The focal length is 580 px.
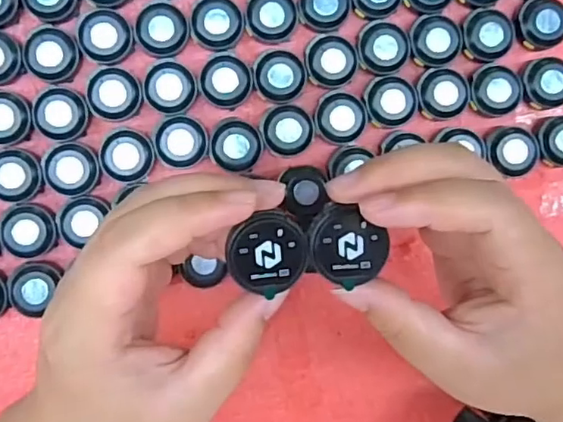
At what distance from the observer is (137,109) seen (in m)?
0.32

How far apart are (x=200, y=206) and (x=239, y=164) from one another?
0.14 m

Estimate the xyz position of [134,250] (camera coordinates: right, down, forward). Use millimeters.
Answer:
(-44, 11, 173)

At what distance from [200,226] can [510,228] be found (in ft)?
0.33

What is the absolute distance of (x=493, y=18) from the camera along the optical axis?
32.0 centimetres

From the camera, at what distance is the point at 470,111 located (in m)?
0.33

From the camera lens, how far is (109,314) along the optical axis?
0.18 m

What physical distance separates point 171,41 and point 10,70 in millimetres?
87

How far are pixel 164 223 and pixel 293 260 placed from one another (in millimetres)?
55

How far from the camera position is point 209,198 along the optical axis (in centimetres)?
18.1

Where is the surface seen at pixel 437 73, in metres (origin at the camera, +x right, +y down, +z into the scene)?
(0.089, -0.079, 0.325)

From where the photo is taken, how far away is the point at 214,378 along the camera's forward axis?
0.21 metres

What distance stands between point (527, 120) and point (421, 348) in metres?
0.19

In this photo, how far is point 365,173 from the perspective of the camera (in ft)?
0.68

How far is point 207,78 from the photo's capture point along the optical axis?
1.013 ft

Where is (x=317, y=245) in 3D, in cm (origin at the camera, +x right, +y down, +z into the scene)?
(1.3, 1.2, 21.1)

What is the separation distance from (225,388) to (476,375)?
91 millimetres

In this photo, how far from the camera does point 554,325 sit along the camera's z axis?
0.698 ft
